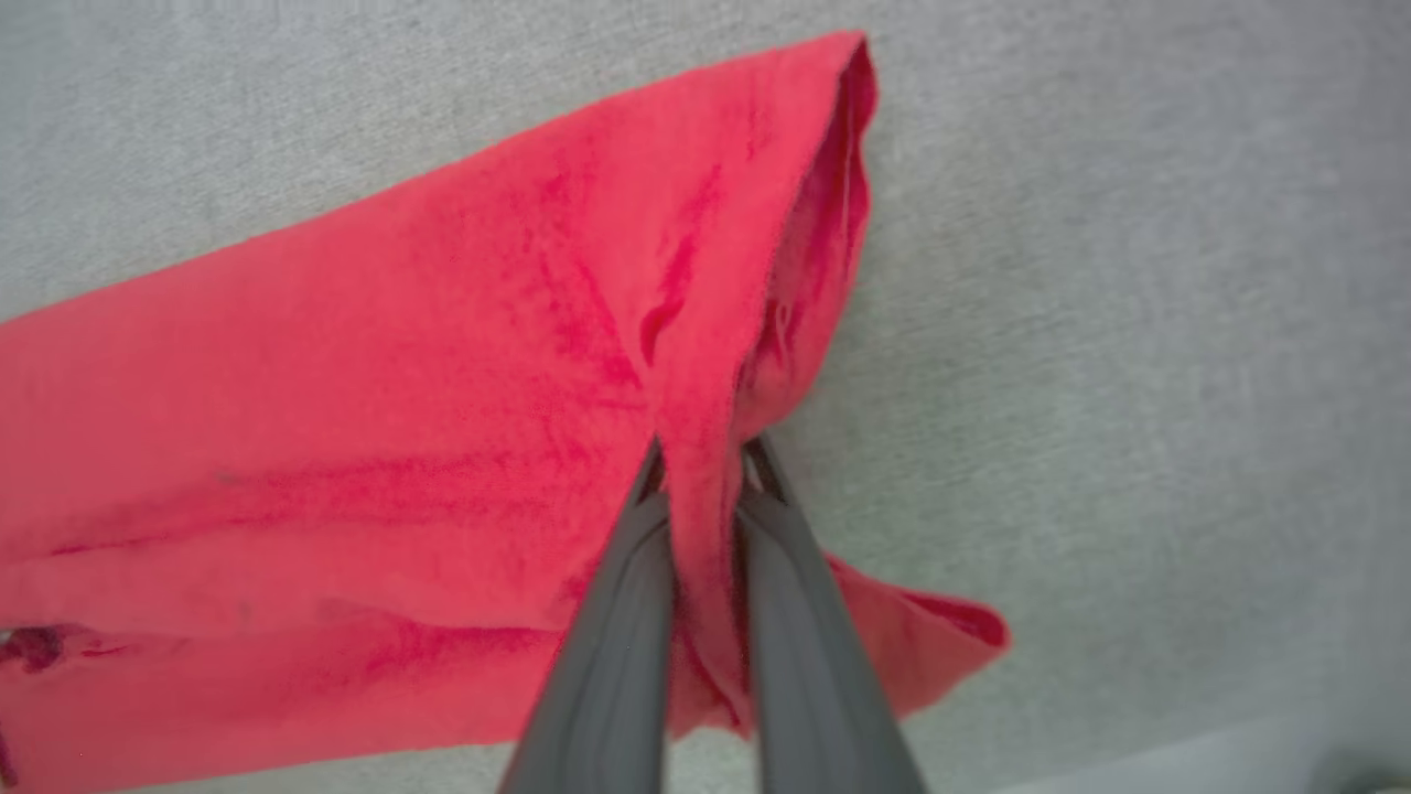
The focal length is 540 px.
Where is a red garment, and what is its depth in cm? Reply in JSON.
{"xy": [363, 409], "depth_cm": 14.1}
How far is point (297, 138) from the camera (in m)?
0.154
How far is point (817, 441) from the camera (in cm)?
13.0
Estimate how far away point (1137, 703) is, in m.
0.120
